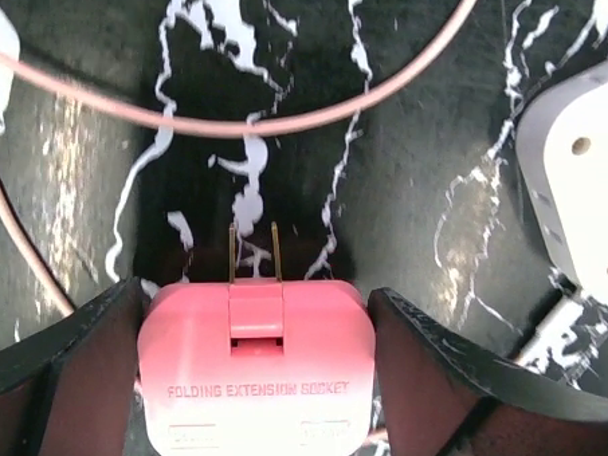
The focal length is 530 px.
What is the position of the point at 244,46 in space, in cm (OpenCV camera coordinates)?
(-1.5, -4.7, 13.5)

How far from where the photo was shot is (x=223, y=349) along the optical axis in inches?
4.96

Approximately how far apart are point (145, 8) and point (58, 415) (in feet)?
0.33

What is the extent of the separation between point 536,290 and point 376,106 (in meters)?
0.08

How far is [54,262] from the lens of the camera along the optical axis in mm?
147

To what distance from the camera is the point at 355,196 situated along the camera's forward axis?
15.4cm

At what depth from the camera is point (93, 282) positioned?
0.15 m

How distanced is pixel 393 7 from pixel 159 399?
117 mm

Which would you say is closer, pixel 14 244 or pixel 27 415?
pixel 27 415

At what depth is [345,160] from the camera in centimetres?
14.9

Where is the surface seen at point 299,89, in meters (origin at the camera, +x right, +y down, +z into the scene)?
(-0.001, -0.037, 0.141)

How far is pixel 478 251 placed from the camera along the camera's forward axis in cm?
16.6

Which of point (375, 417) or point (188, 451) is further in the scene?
point (375, 417)

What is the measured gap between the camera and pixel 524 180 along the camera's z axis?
6.29 inches

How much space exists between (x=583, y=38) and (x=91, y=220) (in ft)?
0.48

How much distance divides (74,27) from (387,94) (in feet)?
0.27

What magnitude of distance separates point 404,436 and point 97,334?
0.213 feet

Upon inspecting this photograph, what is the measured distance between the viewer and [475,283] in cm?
17.0

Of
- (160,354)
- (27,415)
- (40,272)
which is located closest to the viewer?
(27,415)

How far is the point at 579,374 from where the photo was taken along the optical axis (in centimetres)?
18.8

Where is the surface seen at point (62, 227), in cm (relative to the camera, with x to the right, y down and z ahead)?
(-6.8, 0.0, 14.4)

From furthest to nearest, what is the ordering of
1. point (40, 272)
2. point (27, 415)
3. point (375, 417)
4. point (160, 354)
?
point (375, 417) > point (40, 272) > point (160, 354) > point (27, 415)

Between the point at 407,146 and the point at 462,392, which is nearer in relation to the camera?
the point at 462,392
